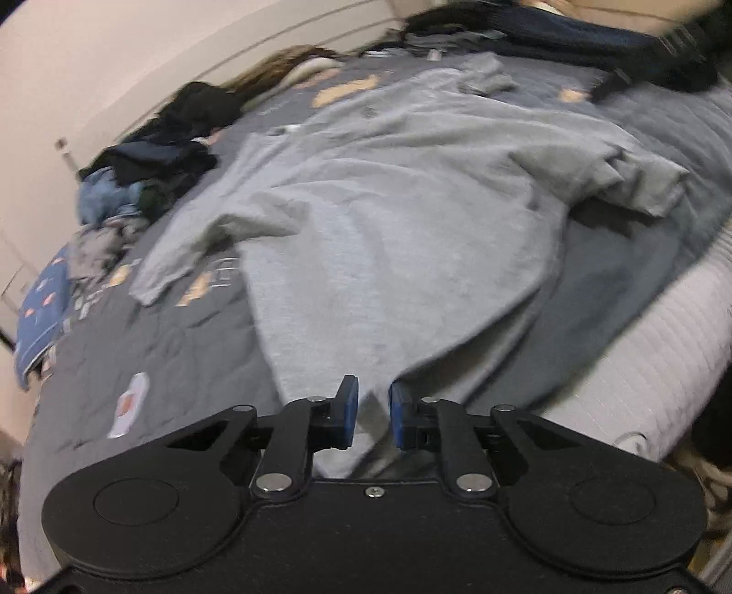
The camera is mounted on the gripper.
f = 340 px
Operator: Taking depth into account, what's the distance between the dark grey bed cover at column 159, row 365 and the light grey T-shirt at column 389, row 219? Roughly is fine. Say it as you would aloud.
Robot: ten inches
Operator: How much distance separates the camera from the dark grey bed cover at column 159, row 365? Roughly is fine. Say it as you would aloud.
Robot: eleven inches
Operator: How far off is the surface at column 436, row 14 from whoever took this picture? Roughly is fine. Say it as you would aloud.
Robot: twenty-eight inches
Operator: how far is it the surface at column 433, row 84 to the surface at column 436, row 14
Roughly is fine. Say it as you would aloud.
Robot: twenty inches
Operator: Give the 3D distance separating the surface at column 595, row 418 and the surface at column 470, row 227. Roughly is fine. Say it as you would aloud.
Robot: six inches
